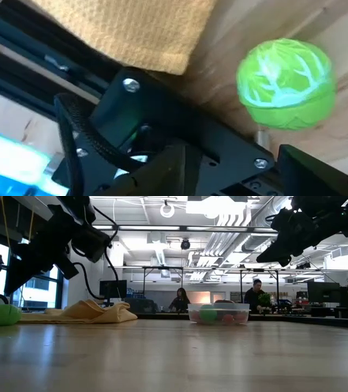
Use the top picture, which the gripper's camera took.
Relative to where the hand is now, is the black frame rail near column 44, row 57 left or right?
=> Left, I think.
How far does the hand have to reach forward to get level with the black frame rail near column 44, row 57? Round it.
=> Something like 0.06 metres.
